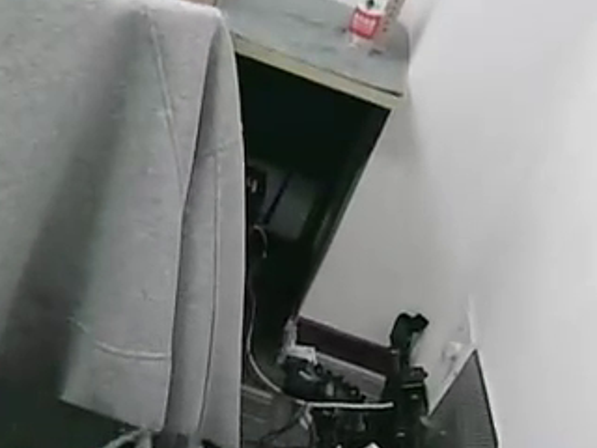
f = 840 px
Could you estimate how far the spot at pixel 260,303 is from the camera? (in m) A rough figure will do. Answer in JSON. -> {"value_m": 1.9}
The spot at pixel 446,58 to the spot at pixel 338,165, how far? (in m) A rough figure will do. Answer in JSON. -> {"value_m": 0.3}
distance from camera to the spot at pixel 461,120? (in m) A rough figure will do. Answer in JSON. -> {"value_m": 1.8}
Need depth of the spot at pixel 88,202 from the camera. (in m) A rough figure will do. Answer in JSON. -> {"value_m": 0.7}
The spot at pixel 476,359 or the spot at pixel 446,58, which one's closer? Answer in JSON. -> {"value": "spot at pixel 476,359"}
